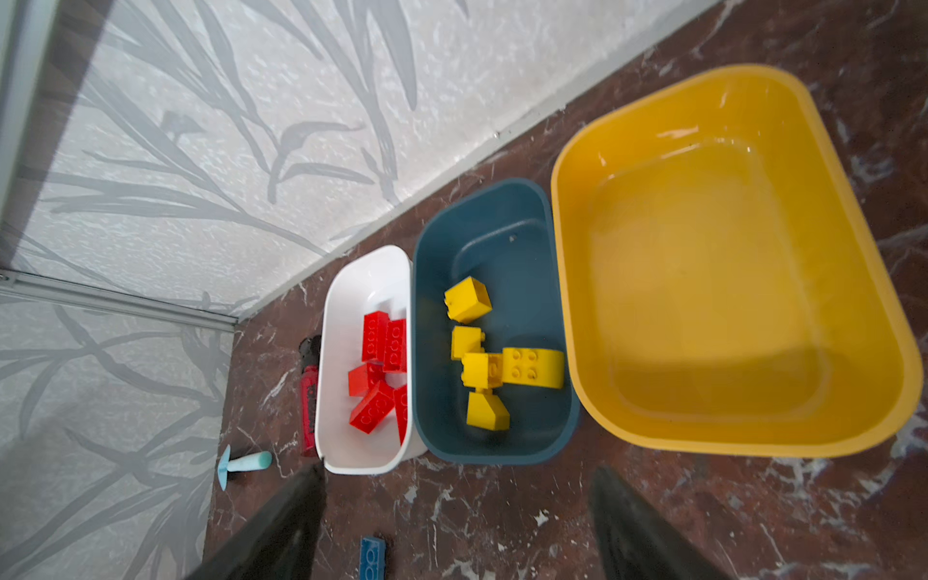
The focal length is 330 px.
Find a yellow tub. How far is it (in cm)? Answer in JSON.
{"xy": [728, 441], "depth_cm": 19.0}
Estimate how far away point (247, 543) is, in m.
0.064
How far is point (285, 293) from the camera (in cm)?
68.9
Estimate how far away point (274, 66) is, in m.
0.361
